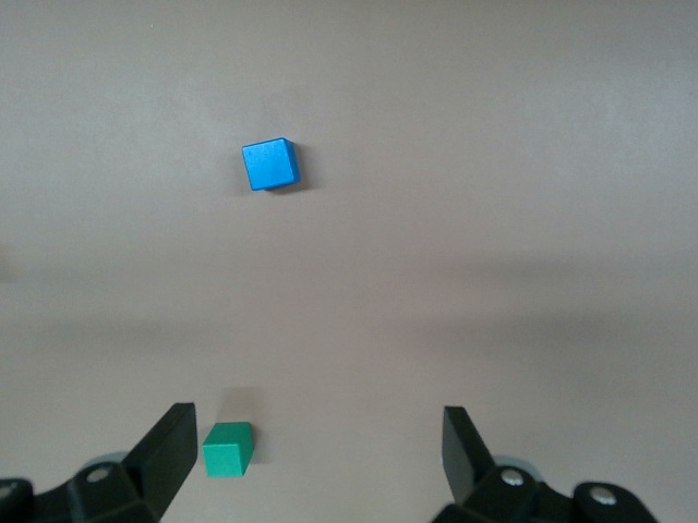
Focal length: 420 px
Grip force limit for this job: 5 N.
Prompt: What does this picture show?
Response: A blue cube and a green cube sit apart on a pale greyish surface, with two black gripper fingers reaching in from the bottom edge.

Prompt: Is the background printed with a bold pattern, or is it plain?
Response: It is plain, with only soft shading across it.

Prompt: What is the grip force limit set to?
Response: The grip force limit is 5 N.

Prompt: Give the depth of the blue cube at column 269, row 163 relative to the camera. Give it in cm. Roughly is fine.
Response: about 46 cm

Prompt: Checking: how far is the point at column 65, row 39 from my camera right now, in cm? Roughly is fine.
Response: about 49 cm

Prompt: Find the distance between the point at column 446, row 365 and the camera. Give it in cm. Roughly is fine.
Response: about 55 cm

